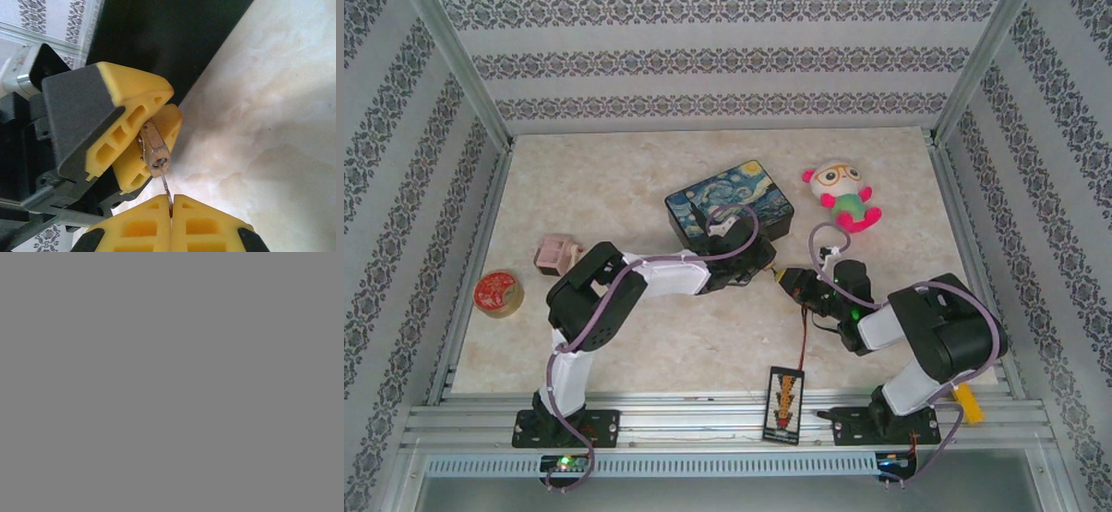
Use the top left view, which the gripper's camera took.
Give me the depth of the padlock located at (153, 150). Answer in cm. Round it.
Around 10 centimeters.

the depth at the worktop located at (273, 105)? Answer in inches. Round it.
The depth is 4 inches.

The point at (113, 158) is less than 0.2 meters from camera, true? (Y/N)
Y.

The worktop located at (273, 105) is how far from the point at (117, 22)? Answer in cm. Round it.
That's roughly 10 centimeters.

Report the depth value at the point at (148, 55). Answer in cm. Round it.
That's 14 centimeters.

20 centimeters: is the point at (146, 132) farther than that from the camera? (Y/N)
N.

